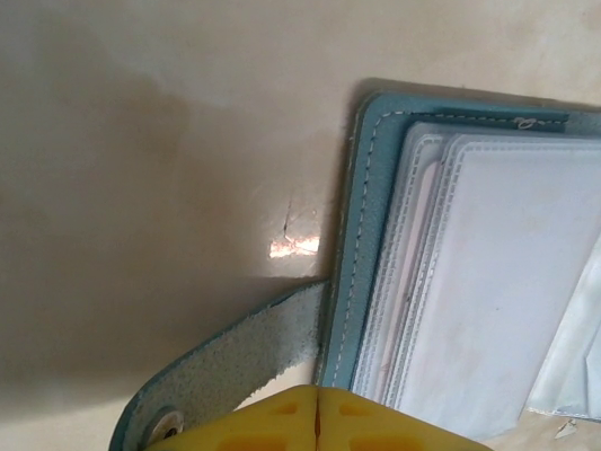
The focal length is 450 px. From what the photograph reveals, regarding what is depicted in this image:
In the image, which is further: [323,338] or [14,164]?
[323,338]

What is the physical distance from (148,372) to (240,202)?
1.63 inches

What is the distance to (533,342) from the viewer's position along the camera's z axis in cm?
12.4

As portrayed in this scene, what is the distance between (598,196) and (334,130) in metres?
0.073

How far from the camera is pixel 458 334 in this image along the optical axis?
0.355 feet

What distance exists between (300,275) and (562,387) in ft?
0.360

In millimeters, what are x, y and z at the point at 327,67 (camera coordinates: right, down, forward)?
(5, -28, 81)

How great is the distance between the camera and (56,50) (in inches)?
2.54

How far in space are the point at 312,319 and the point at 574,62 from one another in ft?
0.284

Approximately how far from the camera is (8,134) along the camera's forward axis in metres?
0.066

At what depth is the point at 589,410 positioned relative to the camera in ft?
0.481

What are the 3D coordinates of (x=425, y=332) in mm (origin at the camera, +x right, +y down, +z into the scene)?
(30, 25, 103)

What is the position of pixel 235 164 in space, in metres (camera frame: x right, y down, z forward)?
(-0.012, -0.011, 0.082)

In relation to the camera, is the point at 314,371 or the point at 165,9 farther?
the point at 314,371

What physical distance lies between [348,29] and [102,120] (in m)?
0.044

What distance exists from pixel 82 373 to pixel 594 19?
0.135 meters

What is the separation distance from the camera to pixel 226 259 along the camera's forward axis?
0.292ft

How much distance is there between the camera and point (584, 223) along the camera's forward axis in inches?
4.34

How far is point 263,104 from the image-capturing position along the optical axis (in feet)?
0.260

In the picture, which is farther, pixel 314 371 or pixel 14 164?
pixel 314 371

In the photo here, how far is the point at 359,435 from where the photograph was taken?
0.226ft
